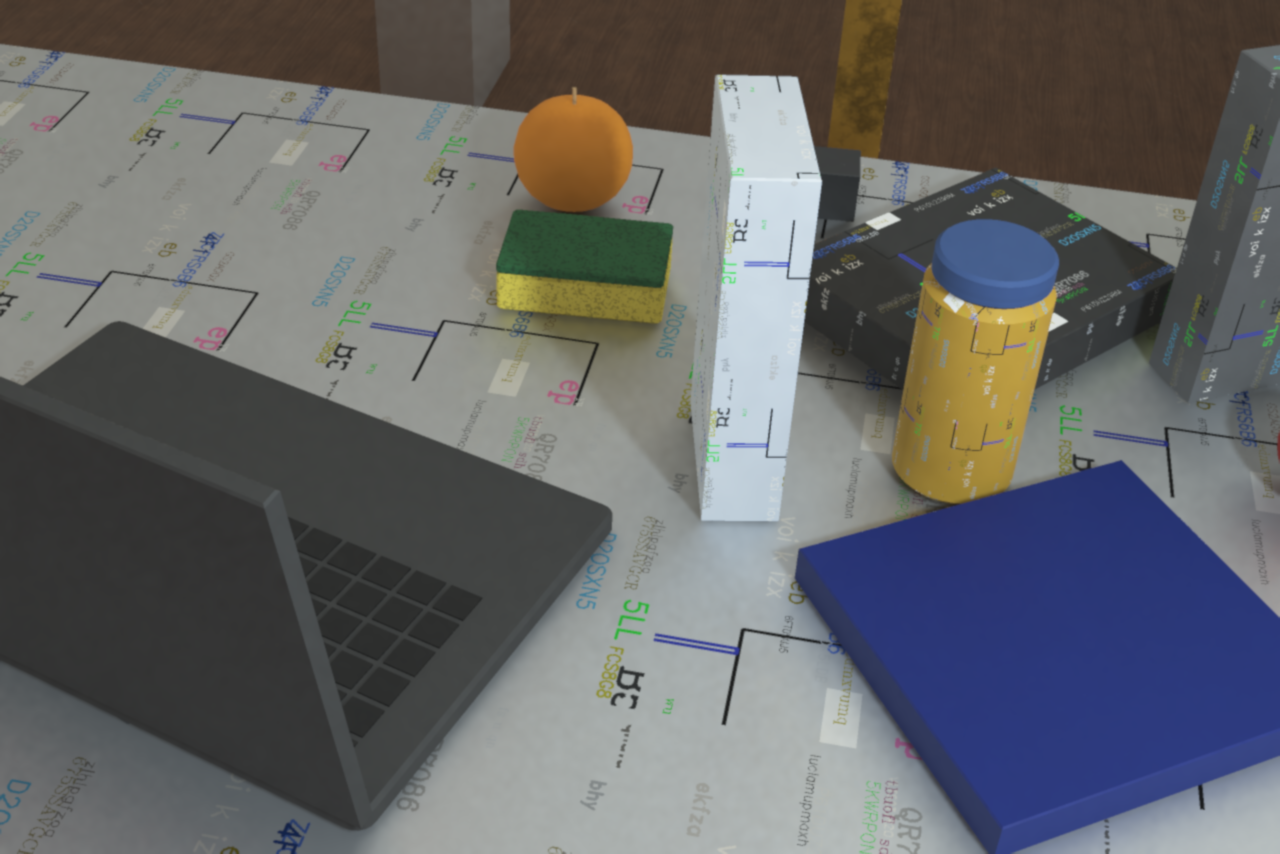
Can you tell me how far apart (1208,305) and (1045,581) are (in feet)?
0.677

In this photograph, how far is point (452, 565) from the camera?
2.425ft

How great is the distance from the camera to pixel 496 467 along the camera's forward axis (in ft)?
2.605

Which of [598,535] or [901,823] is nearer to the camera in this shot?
[901,823]

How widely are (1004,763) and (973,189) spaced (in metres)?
0.441

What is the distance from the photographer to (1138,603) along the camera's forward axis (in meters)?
0.726

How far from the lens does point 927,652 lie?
69.7 cm

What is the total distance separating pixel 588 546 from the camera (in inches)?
29.74

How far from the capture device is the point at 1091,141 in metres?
2.945

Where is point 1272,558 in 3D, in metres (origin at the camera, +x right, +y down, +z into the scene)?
(0.306, 0.064, 0.783)

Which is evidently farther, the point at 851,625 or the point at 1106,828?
the point at 851,625

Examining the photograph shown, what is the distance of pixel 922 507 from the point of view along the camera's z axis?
31.58 inches

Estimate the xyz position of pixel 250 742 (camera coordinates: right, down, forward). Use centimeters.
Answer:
(-15.0, 12.1, 62.3)

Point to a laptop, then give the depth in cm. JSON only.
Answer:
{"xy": [218, 582], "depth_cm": 54.1}

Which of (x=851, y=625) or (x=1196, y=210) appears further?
(x=1196, y=210)

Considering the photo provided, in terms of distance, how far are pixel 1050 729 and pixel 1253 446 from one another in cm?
26.6

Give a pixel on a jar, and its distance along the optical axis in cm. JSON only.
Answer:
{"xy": [974, 359], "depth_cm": 74.3}

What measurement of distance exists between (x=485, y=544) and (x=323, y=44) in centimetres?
255.9

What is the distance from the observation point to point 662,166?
3.459 ft
